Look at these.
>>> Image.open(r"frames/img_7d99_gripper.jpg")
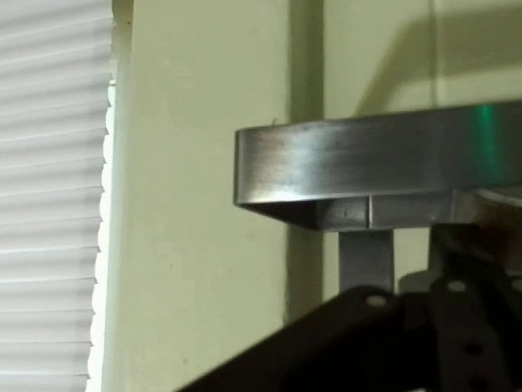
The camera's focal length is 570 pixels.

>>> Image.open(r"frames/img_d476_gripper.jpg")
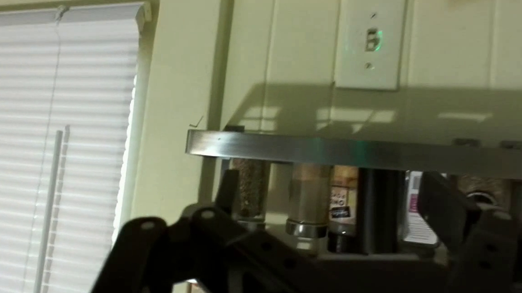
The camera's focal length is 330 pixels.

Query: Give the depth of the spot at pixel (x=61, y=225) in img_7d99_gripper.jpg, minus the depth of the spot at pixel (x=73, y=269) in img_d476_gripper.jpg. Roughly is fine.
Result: -12cm.
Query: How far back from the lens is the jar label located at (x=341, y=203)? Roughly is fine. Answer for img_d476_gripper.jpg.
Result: 34cm.
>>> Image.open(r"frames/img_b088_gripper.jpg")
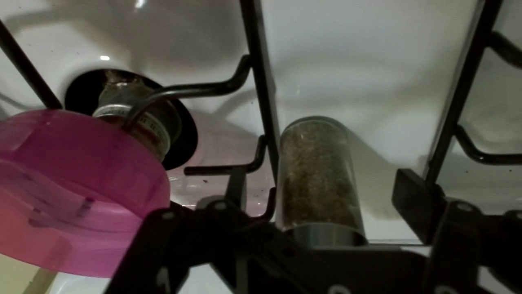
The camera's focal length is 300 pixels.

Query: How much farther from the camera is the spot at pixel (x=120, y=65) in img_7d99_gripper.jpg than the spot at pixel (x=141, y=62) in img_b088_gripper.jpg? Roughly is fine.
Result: 24cm.
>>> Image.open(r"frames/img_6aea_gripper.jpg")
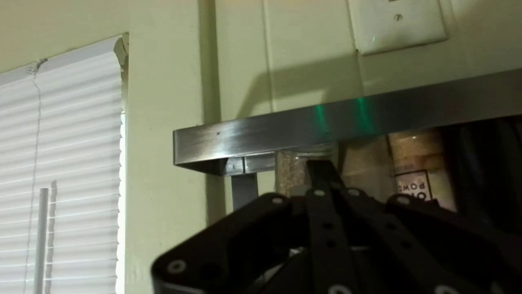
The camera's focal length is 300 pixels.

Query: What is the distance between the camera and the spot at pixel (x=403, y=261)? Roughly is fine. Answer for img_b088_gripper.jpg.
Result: 9cm.
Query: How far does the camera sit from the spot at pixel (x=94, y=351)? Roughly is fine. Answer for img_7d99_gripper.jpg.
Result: 40cm.
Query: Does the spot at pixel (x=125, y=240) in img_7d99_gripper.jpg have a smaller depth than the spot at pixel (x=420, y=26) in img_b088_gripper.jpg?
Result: No.
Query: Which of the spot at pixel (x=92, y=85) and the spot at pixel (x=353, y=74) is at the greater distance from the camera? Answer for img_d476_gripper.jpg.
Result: The spot at pixel (x=92, y=85).
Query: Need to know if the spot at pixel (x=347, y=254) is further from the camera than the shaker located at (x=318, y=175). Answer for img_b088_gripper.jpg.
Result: No.
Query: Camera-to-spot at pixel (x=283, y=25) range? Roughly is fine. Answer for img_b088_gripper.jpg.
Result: 15cm.
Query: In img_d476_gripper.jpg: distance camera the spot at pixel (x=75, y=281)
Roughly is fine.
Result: 55cm.
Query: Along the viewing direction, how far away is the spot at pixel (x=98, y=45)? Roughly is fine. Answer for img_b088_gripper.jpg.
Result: 19cm.
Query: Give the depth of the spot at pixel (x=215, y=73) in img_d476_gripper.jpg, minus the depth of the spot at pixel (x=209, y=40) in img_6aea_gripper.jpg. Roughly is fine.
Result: 11cm.
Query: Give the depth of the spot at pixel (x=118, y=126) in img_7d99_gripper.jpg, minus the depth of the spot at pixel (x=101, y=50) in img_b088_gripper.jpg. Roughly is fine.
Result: 23cm.
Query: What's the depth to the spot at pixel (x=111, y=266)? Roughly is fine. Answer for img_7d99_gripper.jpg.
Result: 41cm.
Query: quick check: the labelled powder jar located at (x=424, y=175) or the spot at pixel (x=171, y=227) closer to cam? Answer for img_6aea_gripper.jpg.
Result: The labelled powder jar located at (x=424, y=175).
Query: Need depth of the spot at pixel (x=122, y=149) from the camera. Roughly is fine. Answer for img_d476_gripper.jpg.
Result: 55cm.
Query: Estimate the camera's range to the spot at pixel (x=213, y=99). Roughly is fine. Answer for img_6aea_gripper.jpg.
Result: 30cm.
